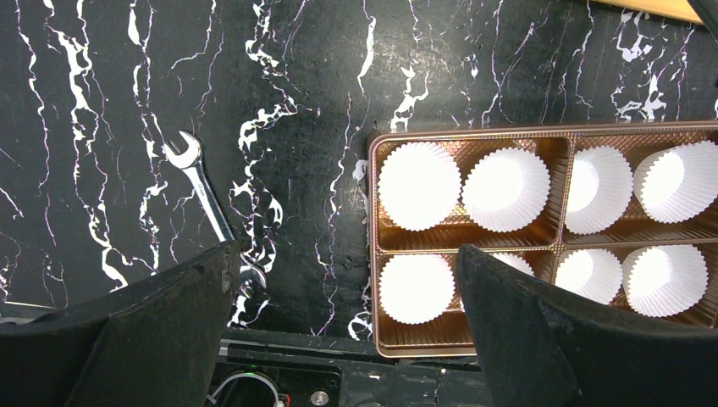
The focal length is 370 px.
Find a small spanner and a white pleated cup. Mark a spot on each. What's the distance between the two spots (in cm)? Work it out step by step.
Small spanner: pixel (188, 160), depth: about 33.4 cm
White pleated cup: pixel (507, 186), depth: about 31.3 cm
Gap in the image plane: about 28.4 cm
Depth gap = 33.4 - 31.3 = 2.1 cm
Straight-line distance = sqrt(gap in the image plane^2 + depth gap^2) = sqrt(28.4^2 + 2.1^2) = 28.5 cm
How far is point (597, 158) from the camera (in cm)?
30.7
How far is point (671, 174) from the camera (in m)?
0.310
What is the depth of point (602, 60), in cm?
31.3
